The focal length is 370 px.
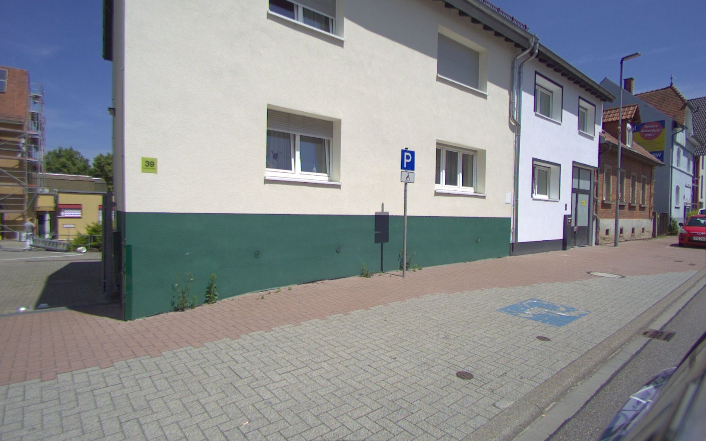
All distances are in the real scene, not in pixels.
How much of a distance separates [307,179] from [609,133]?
56.5ft

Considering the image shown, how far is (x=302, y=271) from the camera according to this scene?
267 inches

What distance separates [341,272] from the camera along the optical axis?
7335mm

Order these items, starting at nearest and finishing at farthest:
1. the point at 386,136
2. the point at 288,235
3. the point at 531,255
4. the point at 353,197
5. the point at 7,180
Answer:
the point at 288,235, the point at 353,197, the point at 386,136, the point at 531,255, the point at 7,180

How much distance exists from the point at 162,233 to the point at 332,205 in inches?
121

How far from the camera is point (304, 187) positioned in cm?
683

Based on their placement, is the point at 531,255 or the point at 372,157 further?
the point at 531,255

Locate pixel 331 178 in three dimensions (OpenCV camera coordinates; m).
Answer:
(-0.34, -0.76, 7.58)

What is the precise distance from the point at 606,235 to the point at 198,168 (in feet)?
60.8

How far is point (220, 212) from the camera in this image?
19.2 feet

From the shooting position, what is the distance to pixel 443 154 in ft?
31.9

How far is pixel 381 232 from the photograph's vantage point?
7.96 m

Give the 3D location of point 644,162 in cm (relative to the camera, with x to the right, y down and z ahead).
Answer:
(1707, -297, 2101)

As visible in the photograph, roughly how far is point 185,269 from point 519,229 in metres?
9.96

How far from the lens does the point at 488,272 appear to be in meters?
8.40

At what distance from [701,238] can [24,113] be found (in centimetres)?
4535

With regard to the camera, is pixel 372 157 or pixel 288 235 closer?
pixel 288 235

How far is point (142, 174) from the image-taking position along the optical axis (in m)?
5.19

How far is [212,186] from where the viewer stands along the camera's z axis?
5.80 m

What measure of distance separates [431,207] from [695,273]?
274 inches

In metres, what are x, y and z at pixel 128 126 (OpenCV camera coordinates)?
(-3.05, -1.19, 5.07)

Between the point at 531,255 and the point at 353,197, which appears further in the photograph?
the point at 531,255

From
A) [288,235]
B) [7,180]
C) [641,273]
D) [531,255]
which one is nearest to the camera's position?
[288,235]
